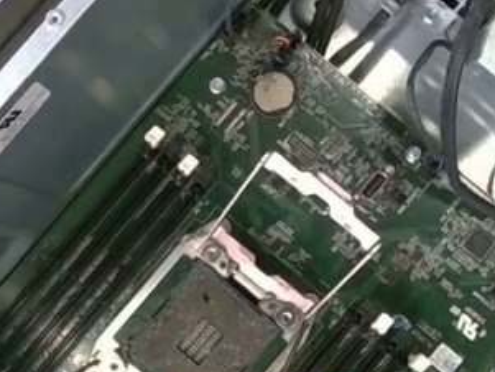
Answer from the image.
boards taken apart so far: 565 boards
open gripper how much for the round coin battery located at (273,88)?
2.1 cm.

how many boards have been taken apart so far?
565 boards

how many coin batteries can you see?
just one

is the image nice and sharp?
not really, it's a bit soft and the fine details are blurry.

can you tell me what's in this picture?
it's the inside of a computer, with a green circuit board that has a square socket under a raised metal frame, a round coin battery, long dark slots and some black cables.

